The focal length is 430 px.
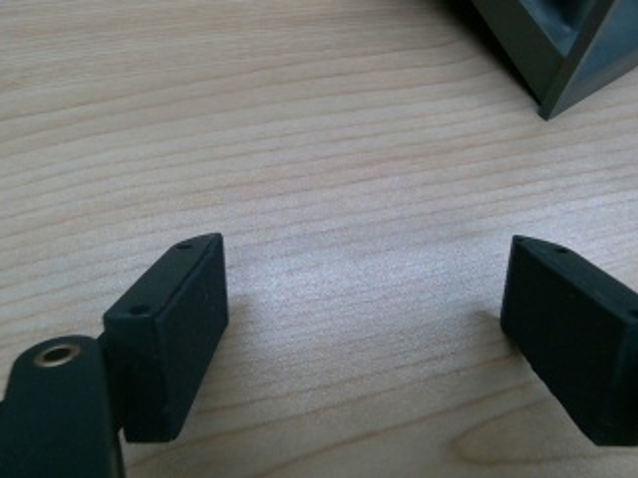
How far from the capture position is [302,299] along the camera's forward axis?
0.366ft

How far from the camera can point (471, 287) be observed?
112mm

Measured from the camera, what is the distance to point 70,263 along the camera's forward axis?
0.116 metres

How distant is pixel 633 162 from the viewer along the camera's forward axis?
132mm

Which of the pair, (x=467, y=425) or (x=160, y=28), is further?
(x=160, y=28)

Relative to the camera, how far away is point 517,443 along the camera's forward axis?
0.095 metres

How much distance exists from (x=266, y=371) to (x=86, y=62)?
129mm

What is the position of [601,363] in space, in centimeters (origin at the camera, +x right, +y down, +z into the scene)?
(4.3, 1.9, 6.5)

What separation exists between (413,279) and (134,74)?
11.8 centimetres

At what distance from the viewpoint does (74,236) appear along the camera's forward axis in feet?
0.395

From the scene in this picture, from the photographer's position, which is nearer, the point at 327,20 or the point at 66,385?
the point at 66,385

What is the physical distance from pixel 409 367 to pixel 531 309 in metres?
0.033

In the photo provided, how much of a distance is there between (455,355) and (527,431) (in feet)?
0.072

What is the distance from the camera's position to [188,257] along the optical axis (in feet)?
0.257

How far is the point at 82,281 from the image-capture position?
0.114 m

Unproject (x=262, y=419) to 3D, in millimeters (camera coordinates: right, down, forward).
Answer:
(-13, 41, 98)

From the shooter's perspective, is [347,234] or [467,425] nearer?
[467,425]

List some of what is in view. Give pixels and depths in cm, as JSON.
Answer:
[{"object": "basket", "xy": [563, 48], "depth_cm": 12.7}]
